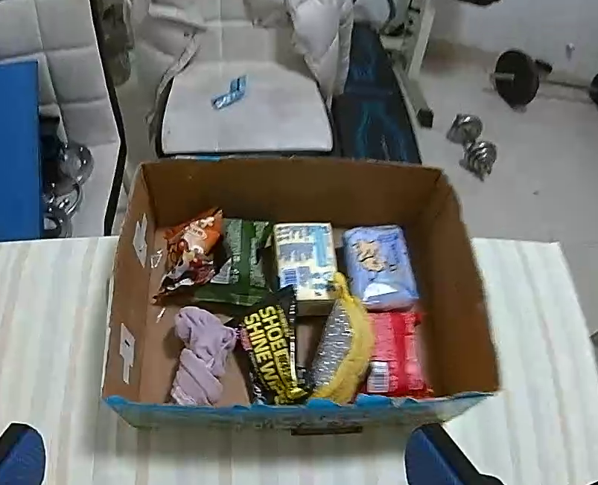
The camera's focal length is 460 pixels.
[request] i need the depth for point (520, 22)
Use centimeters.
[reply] about 180.7 centimeters
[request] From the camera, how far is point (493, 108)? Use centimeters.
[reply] about 184.4 centimeters
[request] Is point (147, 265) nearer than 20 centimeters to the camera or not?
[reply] no
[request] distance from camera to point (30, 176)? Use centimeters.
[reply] about 73.5 centimeters
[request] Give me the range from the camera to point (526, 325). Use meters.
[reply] about 0.471 meters
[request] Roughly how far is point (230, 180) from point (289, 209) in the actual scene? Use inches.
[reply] about 2.7 inches
